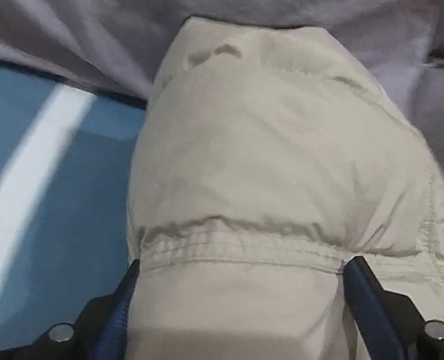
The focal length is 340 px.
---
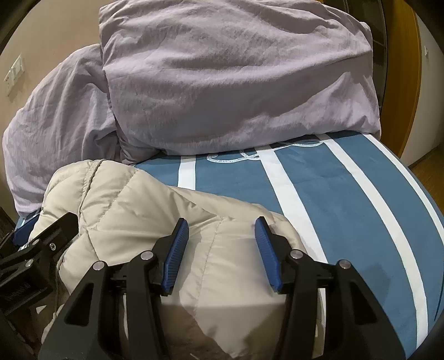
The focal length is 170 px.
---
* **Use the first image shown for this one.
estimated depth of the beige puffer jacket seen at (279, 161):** 12.0 centimeters
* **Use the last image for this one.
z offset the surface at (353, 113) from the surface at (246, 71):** 4.6 centimeters
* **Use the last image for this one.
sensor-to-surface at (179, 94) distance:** 21.3 centimeters
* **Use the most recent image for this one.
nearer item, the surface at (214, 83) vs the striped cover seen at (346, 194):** the striped cover seen at (346, 194)
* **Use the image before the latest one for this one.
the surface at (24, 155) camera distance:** 19.5 centimeters
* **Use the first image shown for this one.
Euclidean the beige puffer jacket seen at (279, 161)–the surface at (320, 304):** 5.2 centimeters
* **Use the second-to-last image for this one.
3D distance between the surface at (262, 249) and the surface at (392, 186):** 7.2 centimeters
